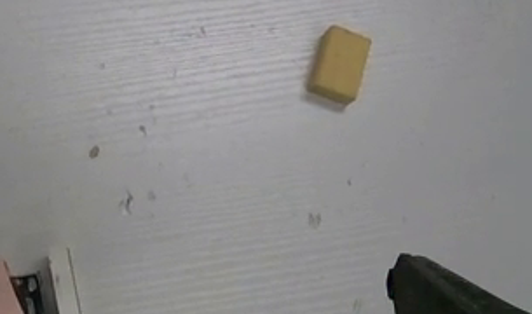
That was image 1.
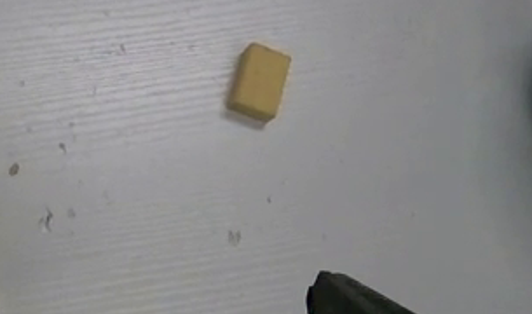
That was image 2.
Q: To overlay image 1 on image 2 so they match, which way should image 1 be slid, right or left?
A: left
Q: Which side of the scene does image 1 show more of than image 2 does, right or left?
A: left
